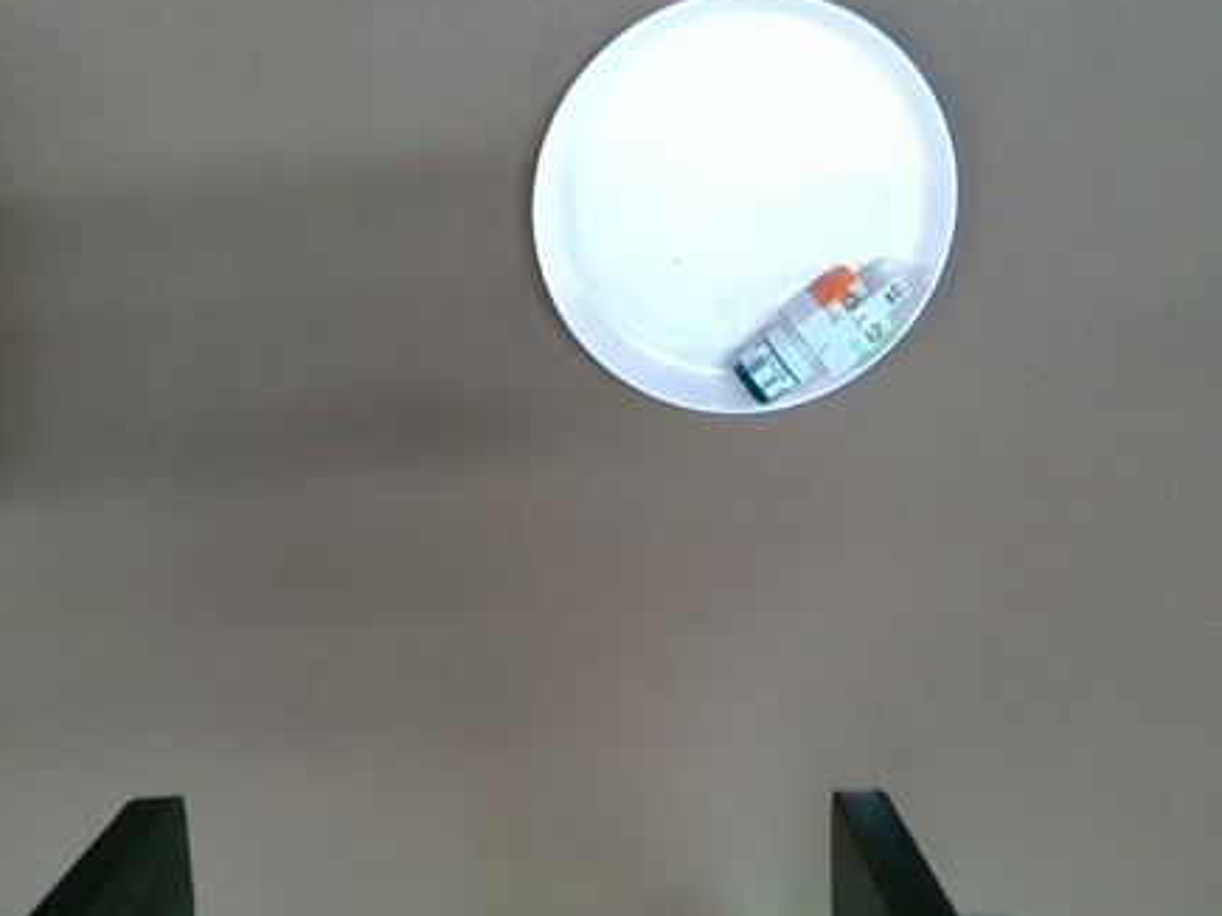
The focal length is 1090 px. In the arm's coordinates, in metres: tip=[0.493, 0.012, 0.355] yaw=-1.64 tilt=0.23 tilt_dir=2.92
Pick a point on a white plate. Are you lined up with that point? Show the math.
White plate: at (754, 144)
Spot straight below the gripper: (576, 286)
Offset right in the image ~ 0.078 m
Offset up in the image ~ 0.063 m
Image right, in the arm's axes = (cos(yaw), sin(yaw)) = (cos(-1.64), sin(-1.64)) = (-0.069, -0.998)
Image up, in the arm's axes = (-sin(yaw), cos(yaw)) = (0.998, -0.069)
Move = offset right * image right + offset up * image up = 0.078 * (-0.069, -0.998) + 0.063 * (0.998, -0.069) = (0.057, -0.082) m
Target = tip + move = (0.493, 0.012) + (0.057, -0.082) = (0.550, -0.070) m
Length of the move = sqrt(0.057**2 + (-0.082)**2) = 0.100 m
Lined up (within 0.02 m)? 0.100 >= 0.02, so no
